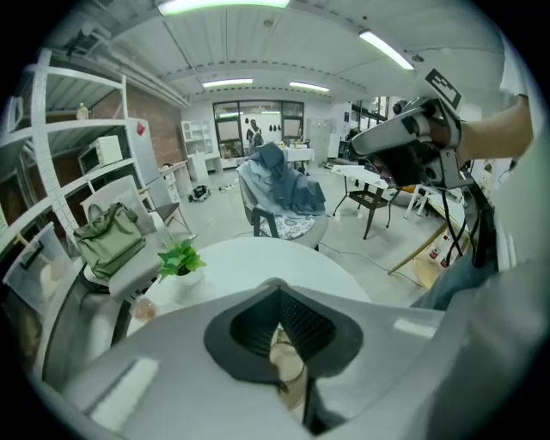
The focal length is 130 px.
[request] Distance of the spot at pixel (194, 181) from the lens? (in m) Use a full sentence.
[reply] The depth of the spot at pixel (194, 181) is 3.492 m.
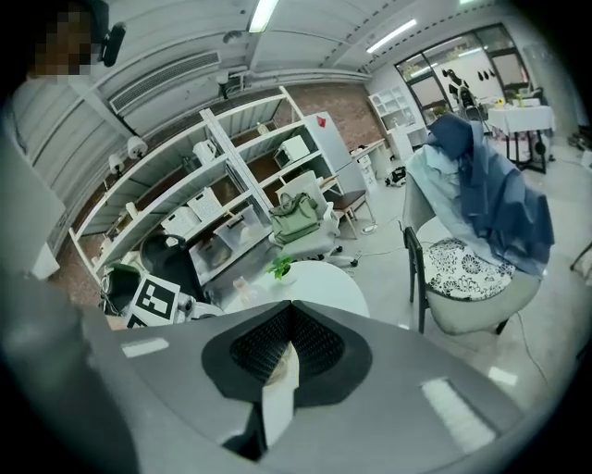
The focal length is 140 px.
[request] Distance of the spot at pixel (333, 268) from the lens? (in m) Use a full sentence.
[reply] The depth of the spot at pixel (333, 268) is 0.363 m.
